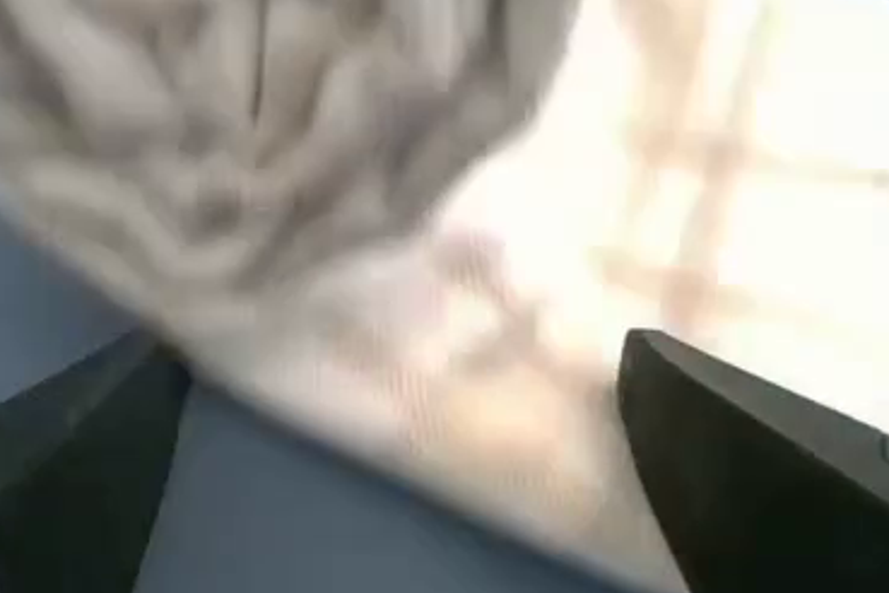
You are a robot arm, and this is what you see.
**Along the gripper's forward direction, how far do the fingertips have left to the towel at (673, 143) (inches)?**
Approximately 1.2 in.

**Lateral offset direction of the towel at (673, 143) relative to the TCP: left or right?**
Right.

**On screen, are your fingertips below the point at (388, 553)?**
No.

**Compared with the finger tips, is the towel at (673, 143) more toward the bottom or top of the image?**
Top.

